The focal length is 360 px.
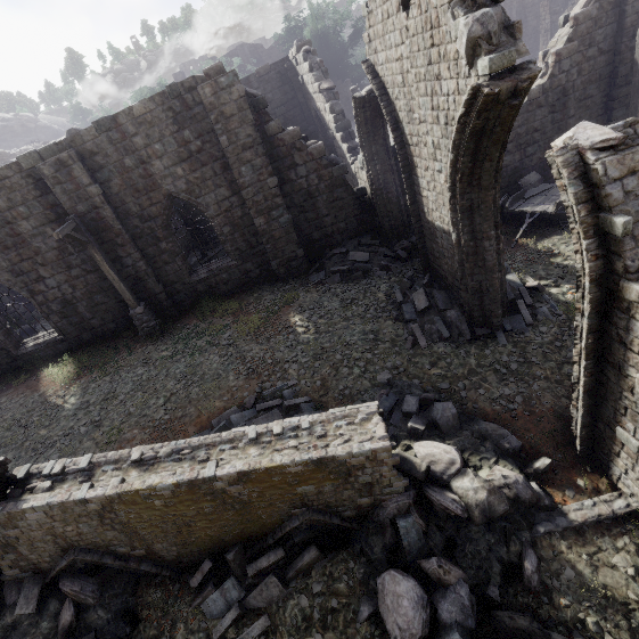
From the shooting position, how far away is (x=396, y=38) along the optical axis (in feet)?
24.1

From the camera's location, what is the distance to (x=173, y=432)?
9.21m

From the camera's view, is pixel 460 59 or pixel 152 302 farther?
pixel 152 302

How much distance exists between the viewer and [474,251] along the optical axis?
7982mm

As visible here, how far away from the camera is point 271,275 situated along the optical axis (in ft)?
48.3

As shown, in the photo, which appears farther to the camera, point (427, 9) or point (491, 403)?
point (491, 403)

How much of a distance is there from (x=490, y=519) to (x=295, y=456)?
346 centimetres

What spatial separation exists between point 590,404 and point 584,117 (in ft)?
44.1

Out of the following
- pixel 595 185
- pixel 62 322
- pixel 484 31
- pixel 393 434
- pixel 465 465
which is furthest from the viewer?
pixel 62 322

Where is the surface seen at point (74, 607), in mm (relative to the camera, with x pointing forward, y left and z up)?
(6284, 4228, -4954)

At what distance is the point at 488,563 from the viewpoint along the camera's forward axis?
603 centimetres

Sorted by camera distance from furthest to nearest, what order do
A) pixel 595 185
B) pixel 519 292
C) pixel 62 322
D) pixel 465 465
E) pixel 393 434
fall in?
pixel 62 322 > pixel 519 292 > pixel 393 434 > pixel 465 465 > pixel 595 185

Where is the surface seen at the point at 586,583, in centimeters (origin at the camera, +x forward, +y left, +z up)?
(574, -400, -396)

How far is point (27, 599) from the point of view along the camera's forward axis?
6.27 meters

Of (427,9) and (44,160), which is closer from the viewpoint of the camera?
(427,9)

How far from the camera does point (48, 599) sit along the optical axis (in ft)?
21.0

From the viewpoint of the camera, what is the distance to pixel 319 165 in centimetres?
1292

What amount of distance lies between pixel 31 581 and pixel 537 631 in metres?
8.18

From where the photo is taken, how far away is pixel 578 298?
205 inches

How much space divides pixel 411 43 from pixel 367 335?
21.9ft

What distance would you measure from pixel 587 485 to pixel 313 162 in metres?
11.6

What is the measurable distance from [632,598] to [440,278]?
7386 millimetres

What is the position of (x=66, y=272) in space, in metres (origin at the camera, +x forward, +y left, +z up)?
(12.99, 9.27, 1.73)
